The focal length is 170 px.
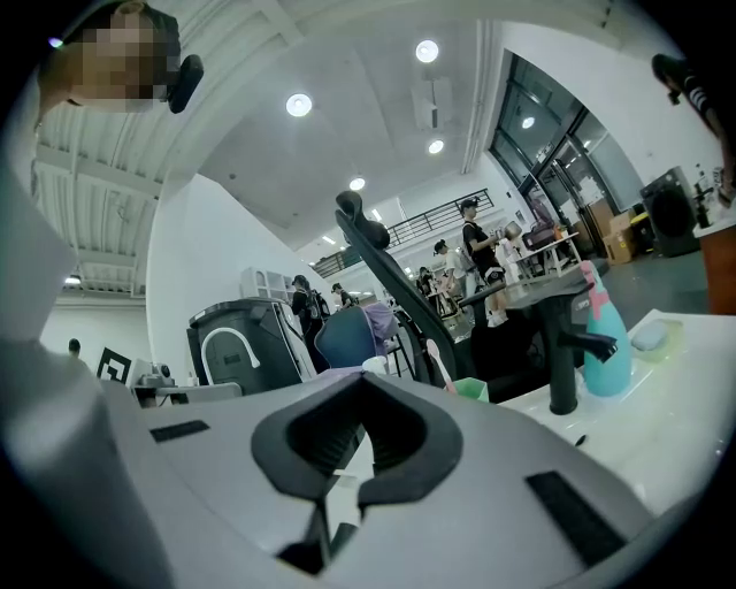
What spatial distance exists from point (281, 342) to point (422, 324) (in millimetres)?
994

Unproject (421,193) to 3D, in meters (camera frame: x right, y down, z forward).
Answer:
(1.926, -3.316, 5.367)

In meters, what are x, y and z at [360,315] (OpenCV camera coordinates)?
(-0.031, 0.161, 1.073)

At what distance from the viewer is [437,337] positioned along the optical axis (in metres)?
0.356

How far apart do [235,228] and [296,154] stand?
256.2 centimetres

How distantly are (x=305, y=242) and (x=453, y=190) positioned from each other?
18.314ft

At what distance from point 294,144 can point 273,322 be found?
428.9 cm

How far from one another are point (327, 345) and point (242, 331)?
53.1cm

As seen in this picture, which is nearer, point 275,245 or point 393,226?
point 275,245

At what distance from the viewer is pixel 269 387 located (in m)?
0.821

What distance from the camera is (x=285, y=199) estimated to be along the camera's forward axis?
4616mm

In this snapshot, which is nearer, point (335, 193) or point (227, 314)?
point (227, 314)

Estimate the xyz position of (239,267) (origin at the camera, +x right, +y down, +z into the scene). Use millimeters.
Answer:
(-1872, -338, 2245)

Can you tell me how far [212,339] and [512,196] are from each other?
6.431 m

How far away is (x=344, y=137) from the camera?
3.340 meters

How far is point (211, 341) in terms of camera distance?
2.616 ft

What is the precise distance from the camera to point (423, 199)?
533.6 cm

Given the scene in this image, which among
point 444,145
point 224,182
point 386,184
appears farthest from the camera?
point 386,184

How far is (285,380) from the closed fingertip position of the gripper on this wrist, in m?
1.086

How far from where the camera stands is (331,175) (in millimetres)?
4354

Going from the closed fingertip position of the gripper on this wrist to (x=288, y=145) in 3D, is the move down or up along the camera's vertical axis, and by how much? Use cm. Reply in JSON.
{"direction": "up", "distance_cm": 340.9}

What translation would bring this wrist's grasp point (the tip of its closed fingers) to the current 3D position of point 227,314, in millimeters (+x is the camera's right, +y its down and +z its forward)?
(-788, 88, 731)

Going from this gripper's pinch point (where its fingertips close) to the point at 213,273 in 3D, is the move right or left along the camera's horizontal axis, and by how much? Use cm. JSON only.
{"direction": "left", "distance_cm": 191.6}

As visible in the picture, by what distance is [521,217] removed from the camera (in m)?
3.598

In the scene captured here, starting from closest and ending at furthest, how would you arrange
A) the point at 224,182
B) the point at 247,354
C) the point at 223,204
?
1. the point at 247,354
2. the point at 223,204
3. the point at 224,182

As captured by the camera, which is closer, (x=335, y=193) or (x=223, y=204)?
(x=223, y=204)

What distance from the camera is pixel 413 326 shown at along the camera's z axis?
1.715 feet
